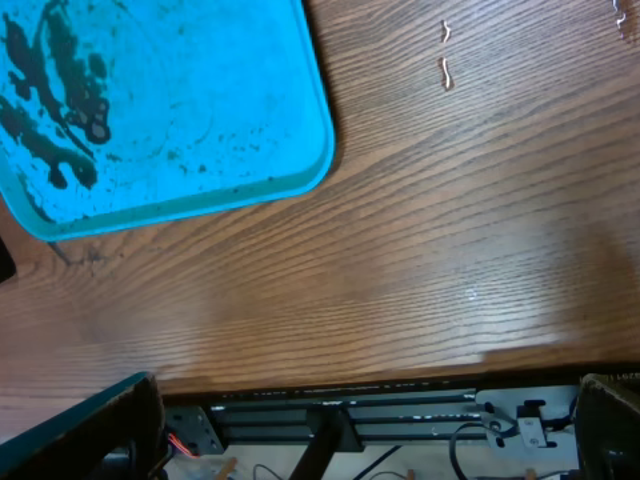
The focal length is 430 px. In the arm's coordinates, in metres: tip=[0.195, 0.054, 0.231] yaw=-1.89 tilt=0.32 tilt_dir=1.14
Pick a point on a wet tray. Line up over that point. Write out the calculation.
Wet tray: pixel (144, 108)
Where the gripper would land: (476, 164)
Error right in the image ≈ -0.289 m
Error up in the image ≈ 0.028 m
Image right, in the arm's axes = (cos(yaw), sin(yaw)) = (cos(-1.89), sin(-1.89)) = (-0.314, -0.949)
Image up, in the arm's axes = (-sin(yaw), cos(yaw)) = (0.949, -0.314)
Move = error right × image right + error up × image up = -0.289 × (-0.314, -0.949) + 0.028 × (0.949, -0.314) = (0.117, 0.265) m
Goal = tip + move = (0.195, 0.054) + (0.117, 0.265) = (0.312, 0.319) m
Distance to move = √(0.117² + 0.265²) = 0.290 m
Lined up before the move (within 0.02 m)? 0.290 ≥ 0.02, so no
